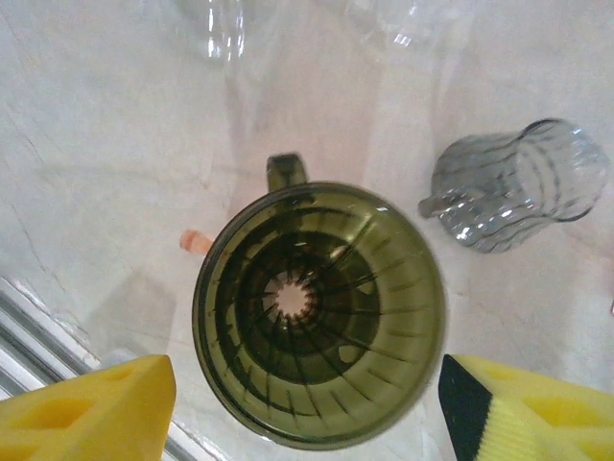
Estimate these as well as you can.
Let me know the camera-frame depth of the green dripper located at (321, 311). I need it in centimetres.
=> 21 cm
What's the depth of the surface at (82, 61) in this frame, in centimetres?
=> 30 cm
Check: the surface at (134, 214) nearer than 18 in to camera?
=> yes
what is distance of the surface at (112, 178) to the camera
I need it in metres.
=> 0.30 m
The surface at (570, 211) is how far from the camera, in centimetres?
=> 27 cm
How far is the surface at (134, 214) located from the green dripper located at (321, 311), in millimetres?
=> 174 mm
